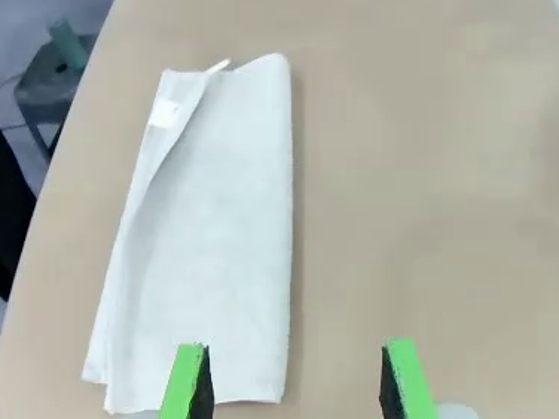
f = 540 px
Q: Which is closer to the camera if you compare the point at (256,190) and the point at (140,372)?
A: point at (140,372)
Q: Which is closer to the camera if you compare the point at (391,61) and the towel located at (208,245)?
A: towel located at (208,245)
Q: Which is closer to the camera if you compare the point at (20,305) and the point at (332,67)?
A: point at (20,305)
